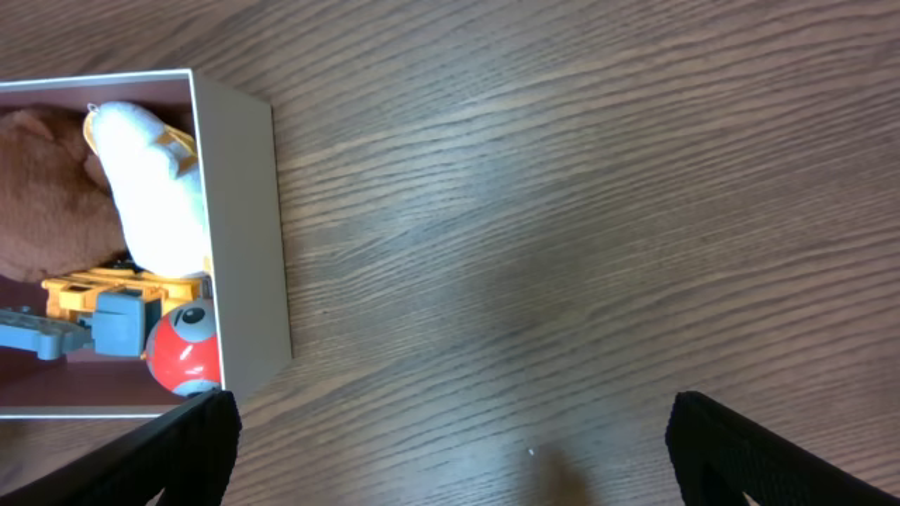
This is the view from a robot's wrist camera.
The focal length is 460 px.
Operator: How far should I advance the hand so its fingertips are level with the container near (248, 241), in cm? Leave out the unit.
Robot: 19.1
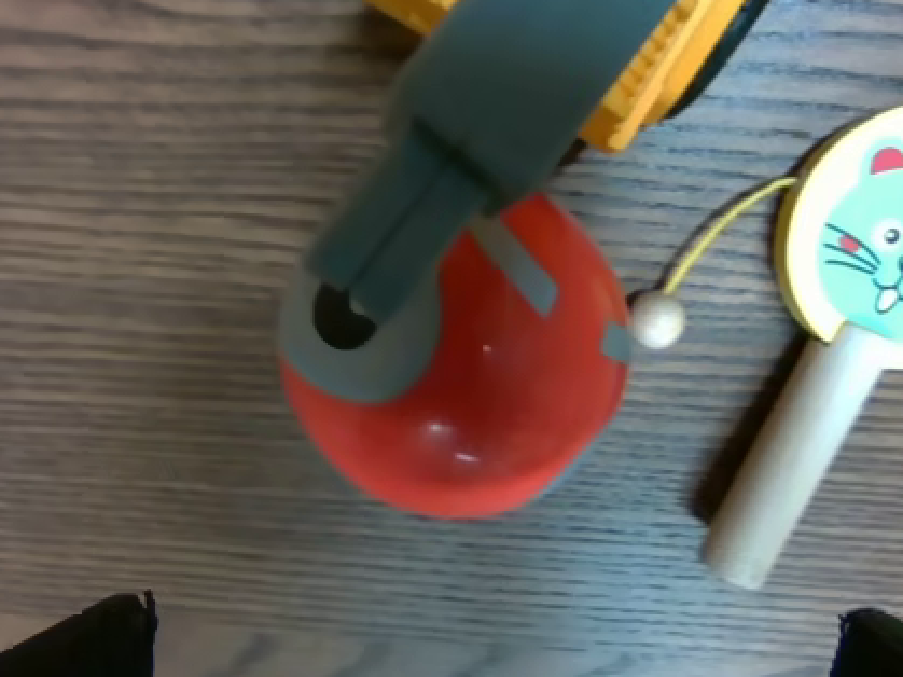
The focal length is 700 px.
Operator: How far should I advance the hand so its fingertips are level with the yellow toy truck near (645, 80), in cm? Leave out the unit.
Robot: 2.9
